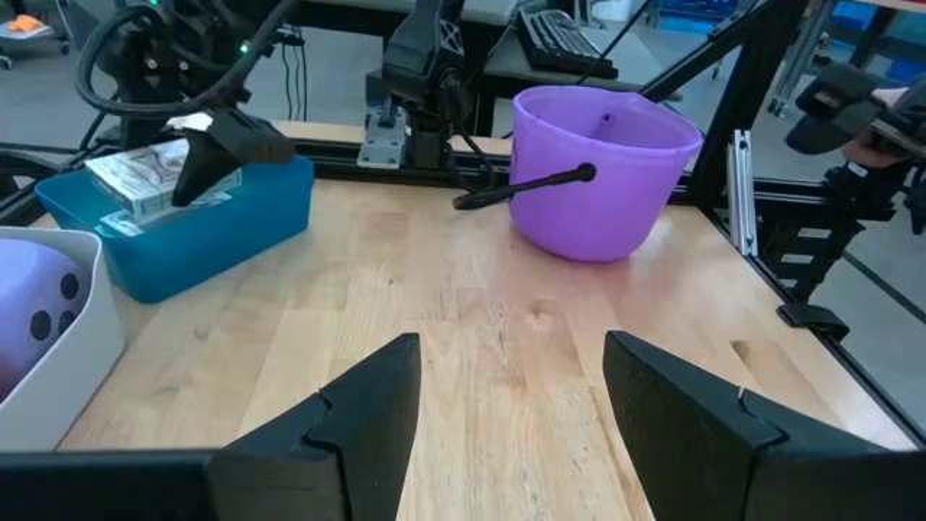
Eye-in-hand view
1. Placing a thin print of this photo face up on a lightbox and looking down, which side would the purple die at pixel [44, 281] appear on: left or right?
left
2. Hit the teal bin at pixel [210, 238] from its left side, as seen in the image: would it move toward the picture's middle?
yes
